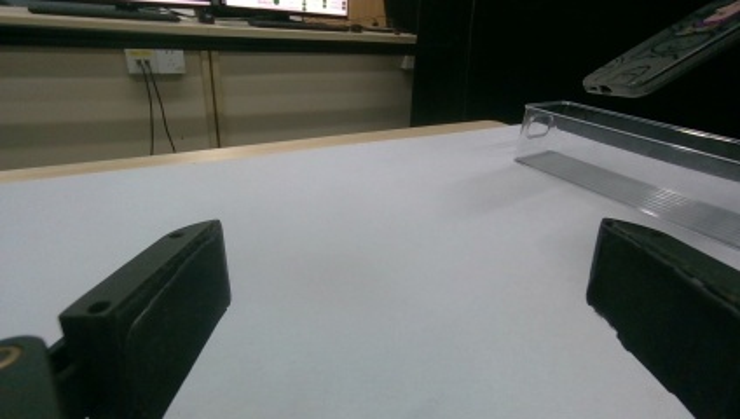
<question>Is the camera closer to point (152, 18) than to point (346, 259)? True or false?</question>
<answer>False.</answer>
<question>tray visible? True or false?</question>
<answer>True.</answer>
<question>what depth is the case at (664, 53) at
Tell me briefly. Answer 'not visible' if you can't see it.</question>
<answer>The camera is separated from the case at (664, 53) by 27.6 cm.</answer>
